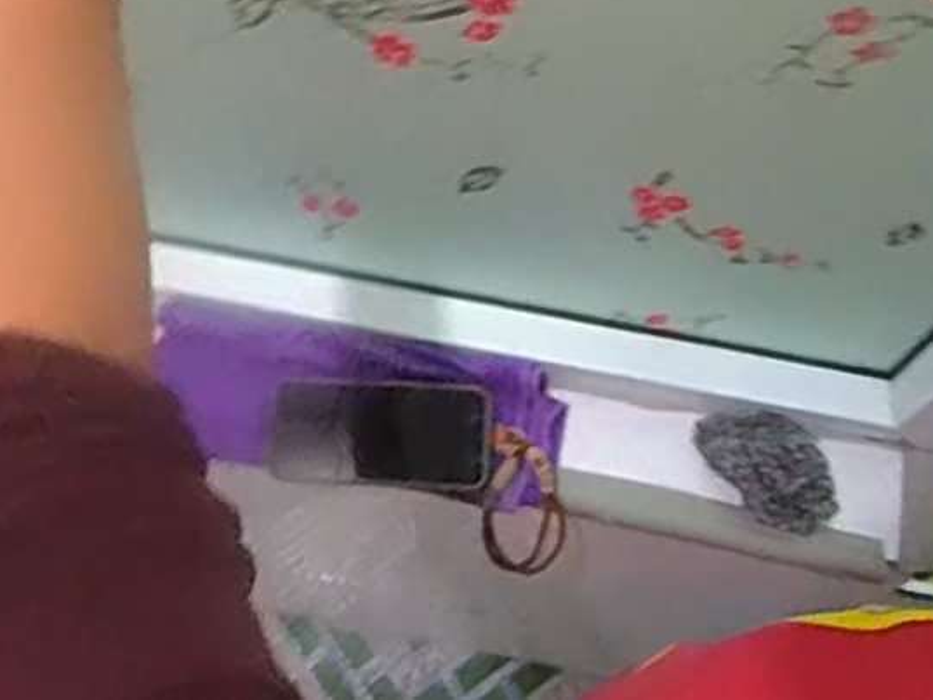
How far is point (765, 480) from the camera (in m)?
0.834
